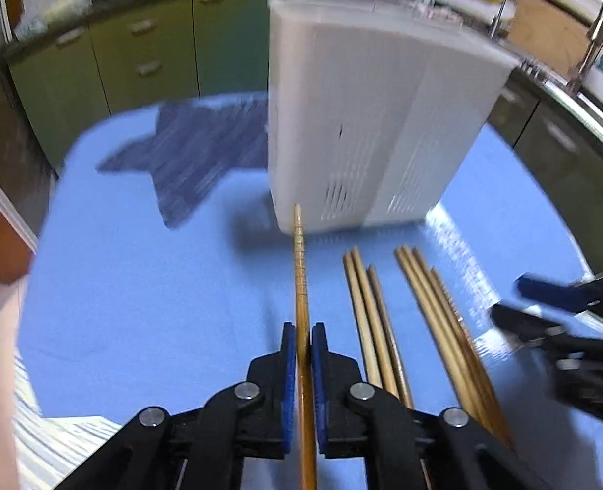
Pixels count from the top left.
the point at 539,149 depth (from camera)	542 millimetres
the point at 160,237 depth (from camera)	218 millimetres
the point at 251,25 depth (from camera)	1210 millimetres
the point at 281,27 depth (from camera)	108 millimetres
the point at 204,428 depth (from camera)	60 millimetres
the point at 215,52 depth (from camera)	1247 millimetres
